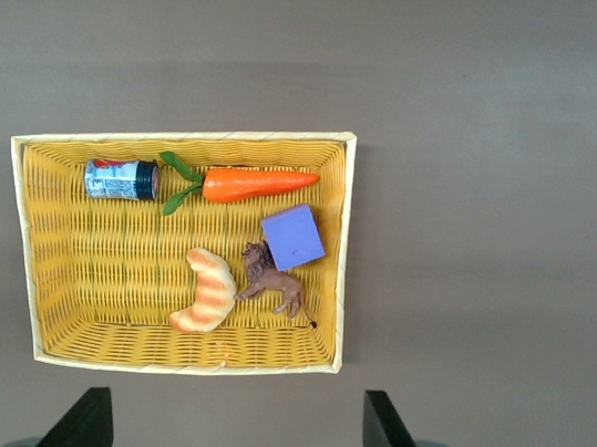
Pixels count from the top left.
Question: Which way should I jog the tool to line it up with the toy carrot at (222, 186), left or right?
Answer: Left

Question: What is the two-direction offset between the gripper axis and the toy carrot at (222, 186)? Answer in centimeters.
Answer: 4.5 cm left; 8.8 cm up

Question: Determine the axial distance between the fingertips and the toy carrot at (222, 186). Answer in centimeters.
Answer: 36.8 cm

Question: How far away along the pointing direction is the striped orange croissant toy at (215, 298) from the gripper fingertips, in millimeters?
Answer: 375 mm

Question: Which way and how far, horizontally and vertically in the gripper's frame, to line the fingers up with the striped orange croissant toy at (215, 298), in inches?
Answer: 2.2 in left; 2.1 in down

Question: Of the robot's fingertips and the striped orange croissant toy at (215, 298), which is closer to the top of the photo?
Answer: The striped orange croissant toy at (215, 298)

